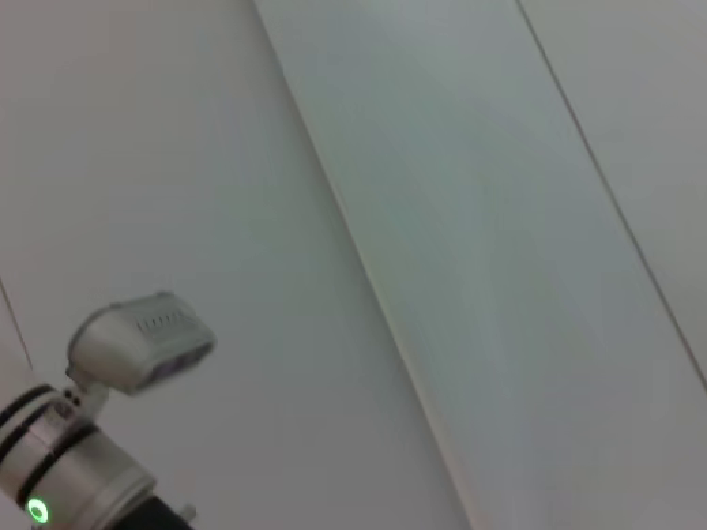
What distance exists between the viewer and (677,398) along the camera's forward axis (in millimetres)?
691

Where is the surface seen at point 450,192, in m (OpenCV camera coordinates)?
(0.104, -0.078, 0.880)

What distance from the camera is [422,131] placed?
0.894m

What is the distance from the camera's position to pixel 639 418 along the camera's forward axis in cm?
73.3

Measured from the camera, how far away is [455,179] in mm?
867

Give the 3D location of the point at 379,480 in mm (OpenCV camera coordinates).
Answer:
(31, 252, 972)

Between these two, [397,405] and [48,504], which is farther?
[397,405]

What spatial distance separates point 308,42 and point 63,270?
1.345 ft

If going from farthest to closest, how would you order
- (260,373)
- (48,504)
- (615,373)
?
1. (260,373)
2. (615,373)
3. (48,504)

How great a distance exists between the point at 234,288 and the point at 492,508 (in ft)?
1.290

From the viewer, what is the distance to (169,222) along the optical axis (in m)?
0.946

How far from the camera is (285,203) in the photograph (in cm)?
102.6

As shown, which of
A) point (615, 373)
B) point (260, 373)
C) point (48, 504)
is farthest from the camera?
point (260, 373)

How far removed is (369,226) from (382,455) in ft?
0.915

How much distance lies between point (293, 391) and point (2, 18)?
0.523m

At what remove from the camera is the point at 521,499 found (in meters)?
0.910

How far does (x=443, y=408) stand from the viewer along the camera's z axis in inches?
39.24

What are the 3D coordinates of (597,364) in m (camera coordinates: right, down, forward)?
(0.225, 0.092, 0.759)

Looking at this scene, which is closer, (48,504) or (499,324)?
(48,504)

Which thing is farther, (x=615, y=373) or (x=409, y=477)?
(x=409, y=477)

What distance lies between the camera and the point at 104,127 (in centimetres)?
94.1

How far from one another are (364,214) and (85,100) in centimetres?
35.0

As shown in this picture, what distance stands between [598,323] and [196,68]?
1.899 ft
